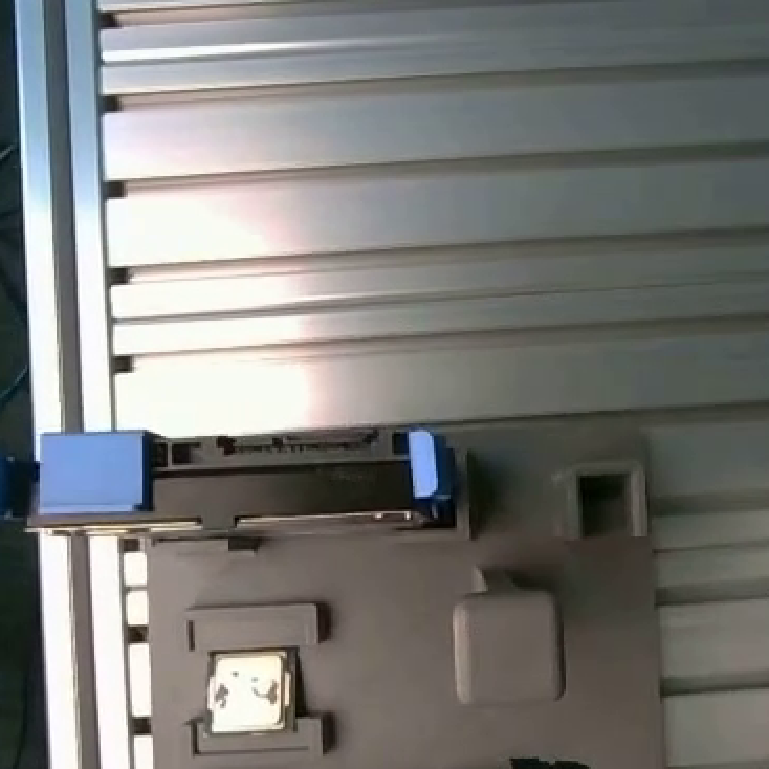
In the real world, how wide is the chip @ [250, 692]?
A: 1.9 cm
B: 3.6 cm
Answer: B: 3.6 cm
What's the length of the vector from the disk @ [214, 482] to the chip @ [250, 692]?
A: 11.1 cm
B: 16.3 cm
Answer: B: 16.3 cm
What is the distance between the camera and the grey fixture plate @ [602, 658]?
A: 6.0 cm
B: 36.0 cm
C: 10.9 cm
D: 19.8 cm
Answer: B: 36.0 cm
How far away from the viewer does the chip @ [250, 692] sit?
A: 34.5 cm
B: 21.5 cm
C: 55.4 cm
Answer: A: 34.5 cm
